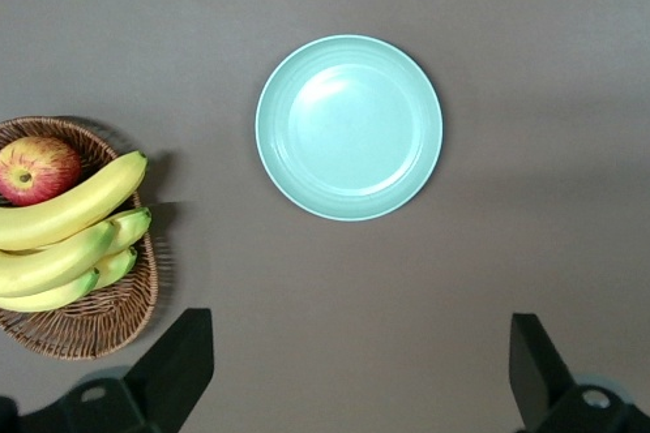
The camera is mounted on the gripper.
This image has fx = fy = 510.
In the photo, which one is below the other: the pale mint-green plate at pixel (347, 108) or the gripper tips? The gripper tips.
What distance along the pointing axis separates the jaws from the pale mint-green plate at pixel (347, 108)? 39.8 centimetres.
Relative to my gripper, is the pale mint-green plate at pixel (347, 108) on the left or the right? Left.
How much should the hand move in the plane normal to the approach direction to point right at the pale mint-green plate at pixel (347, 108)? 4.1 centimetres left; 7.3 centimetres up.
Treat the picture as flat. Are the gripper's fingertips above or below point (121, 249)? Below.
